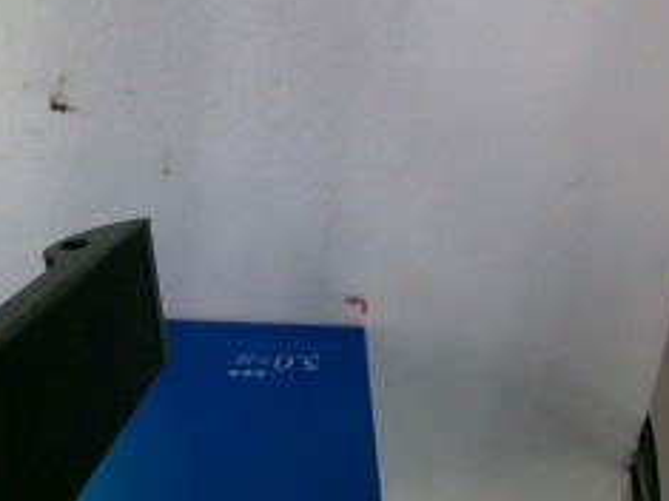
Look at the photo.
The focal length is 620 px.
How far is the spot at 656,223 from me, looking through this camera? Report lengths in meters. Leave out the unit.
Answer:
0.246
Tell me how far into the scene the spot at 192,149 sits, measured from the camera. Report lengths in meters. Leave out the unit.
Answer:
0.235
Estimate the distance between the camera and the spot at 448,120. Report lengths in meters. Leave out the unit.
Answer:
0.230
